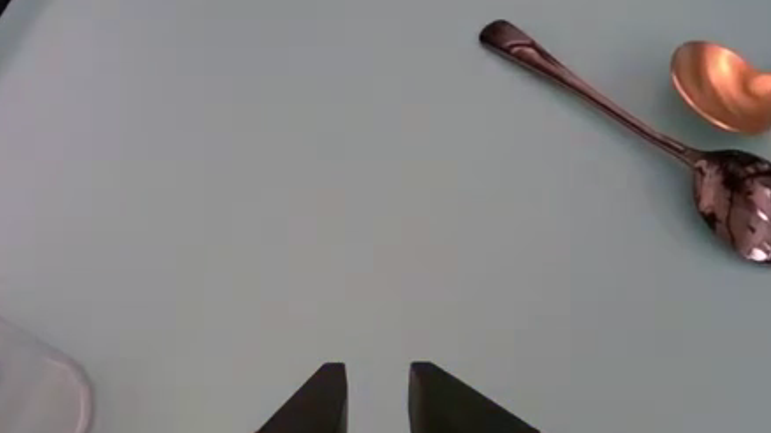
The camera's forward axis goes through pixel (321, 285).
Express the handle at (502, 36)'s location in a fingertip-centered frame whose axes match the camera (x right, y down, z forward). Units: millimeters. (77, -140, 165)
